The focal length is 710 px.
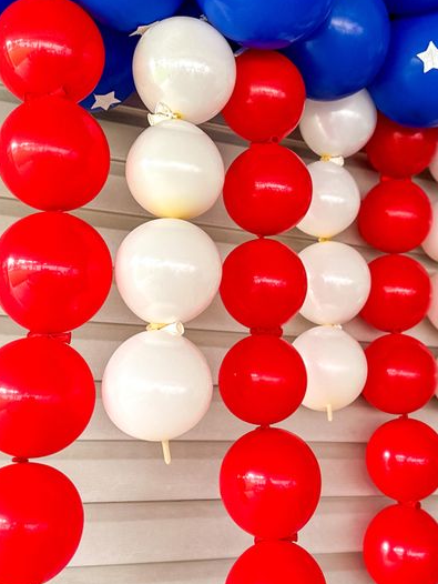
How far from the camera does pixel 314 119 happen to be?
5.14 ft

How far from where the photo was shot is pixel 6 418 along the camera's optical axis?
1104mm

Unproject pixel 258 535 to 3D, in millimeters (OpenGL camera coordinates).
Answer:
(74, -443, -1302)

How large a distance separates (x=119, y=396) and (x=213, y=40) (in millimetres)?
665

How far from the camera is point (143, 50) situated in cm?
131

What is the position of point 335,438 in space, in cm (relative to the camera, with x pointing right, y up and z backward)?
(27, -34, -163)

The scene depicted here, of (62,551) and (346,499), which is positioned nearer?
(62,551)

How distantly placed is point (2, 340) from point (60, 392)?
1.17 feet

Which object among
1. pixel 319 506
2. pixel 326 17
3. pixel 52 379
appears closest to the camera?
pixel 52 379

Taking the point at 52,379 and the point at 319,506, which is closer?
the point at 52,379

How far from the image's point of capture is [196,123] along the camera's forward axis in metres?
1.38

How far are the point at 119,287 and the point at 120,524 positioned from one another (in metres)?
0.48

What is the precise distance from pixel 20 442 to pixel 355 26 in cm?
98

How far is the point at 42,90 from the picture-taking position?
1206 mm

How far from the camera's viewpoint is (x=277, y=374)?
1.29m

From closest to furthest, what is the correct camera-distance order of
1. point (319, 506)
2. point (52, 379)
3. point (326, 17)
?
point (52, 379) → point (326, 17) → point (319, 506)

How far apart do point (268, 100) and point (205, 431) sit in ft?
2.27

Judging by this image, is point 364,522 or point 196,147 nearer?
point 196,147

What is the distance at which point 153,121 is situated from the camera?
134 cm

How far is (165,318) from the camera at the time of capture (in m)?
1.28

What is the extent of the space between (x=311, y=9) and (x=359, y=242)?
66 centimetres

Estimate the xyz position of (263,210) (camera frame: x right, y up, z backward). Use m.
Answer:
(0.08, 0.15, -1.34)

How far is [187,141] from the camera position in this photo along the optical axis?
1.30 metres
